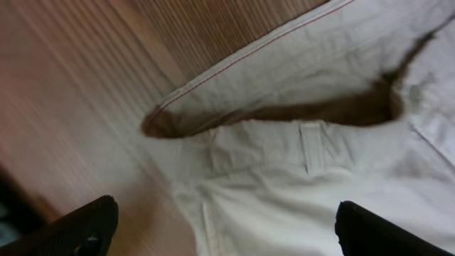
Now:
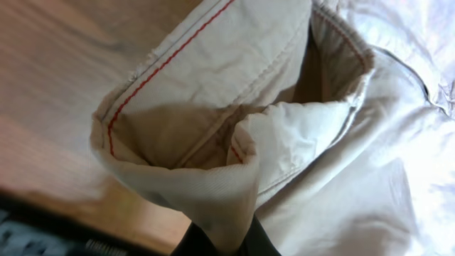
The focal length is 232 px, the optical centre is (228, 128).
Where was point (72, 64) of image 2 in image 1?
[150, 98]
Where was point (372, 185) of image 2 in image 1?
out of view
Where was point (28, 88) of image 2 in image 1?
[101, 103]
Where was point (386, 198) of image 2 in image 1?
out of view
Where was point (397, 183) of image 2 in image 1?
out of view
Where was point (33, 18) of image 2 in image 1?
[140, 51]
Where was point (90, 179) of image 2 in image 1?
hidden
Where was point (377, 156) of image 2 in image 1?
out of view
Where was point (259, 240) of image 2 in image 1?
on the gripper
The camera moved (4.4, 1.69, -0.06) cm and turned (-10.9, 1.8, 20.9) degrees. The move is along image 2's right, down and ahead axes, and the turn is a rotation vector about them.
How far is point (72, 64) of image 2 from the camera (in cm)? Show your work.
Same point in image 1: (150, 98)
Lens distortion: small
Corrected for the turn = (150, 98) rotated by (10.9, -1.8, -20.9) degrees = (125, 85)
Shift in x = 125 − 72 = 53 px
Pixels from centre = 125 − 228 = -103 px
Depth = (focal length × move right − pixels from centre × move ahead) ÷ shift = (232 × 4.4 − (-103) × (-0.06)) ÷ 53 = (1020.8 − 6.18) ÷ 53 = 1014.62 ÷ 53 = 19.1 cm
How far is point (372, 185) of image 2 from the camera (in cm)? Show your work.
Same point in image 1: out of view, so can't triangulate
Estimated depth ≈ 27.6 cm
